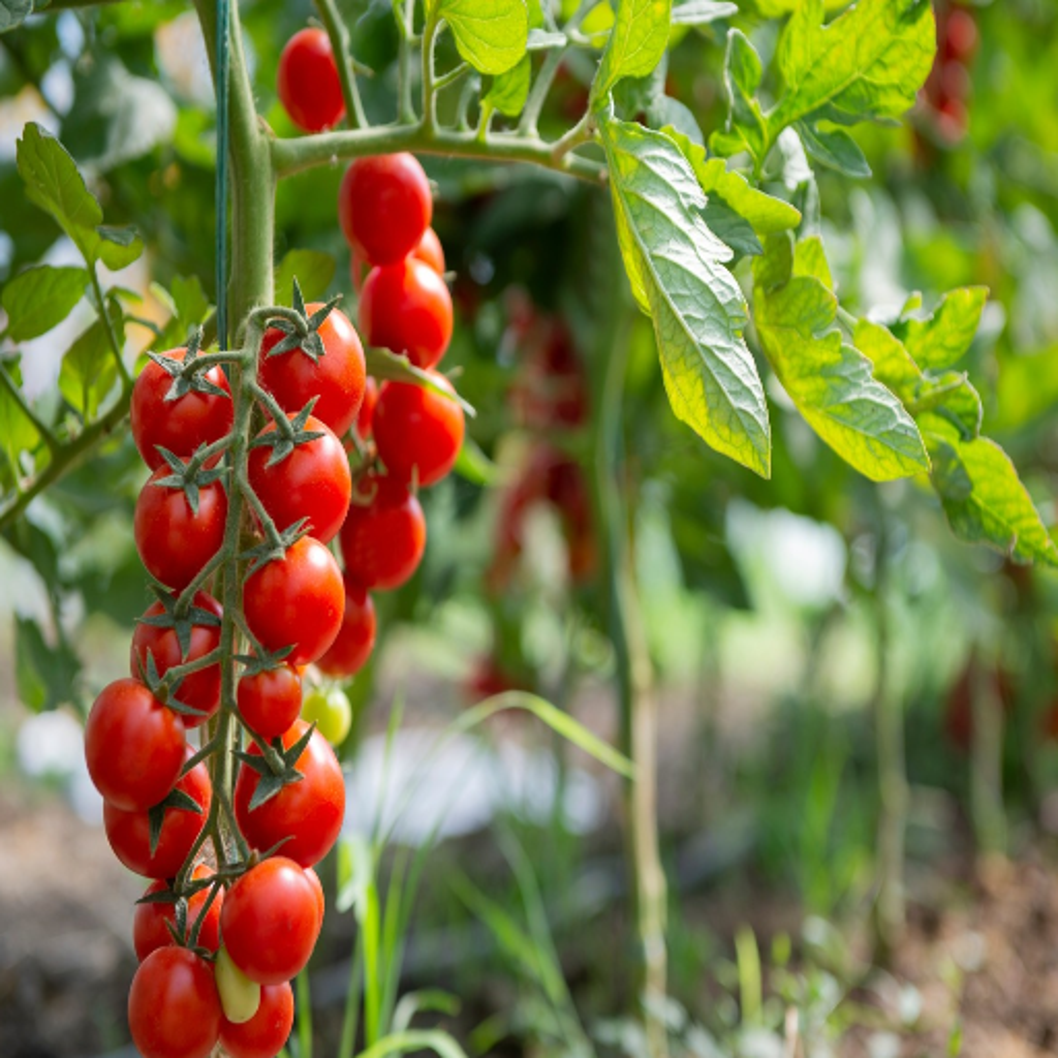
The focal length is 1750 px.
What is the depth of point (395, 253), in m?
0.699
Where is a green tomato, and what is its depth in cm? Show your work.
Pixel: (236, 990)
Opposite edges: (222, 947), (246, 1019)
Apparent span = √((246 - 222)² + (1019 - 947)²) = 76 px
True span ≈ 2.5 cm
Depth = focal length × true span / apparent span = 1750 × 2.5 / 76 = 57.6 cm
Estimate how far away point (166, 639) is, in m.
0.584
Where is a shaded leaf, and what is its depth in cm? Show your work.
Pixel: (685, 292)
Opposite edges: (623, 122), (763, 474)
Apparent span = √((763 - 623)² + (474 - 122)²) = 379 px
True span ≈ 12.8 cm
Depth = focal length × true span / apparent span = 1750 × 12.8 / 379 = 59.1 cm
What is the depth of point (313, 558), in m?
0.581
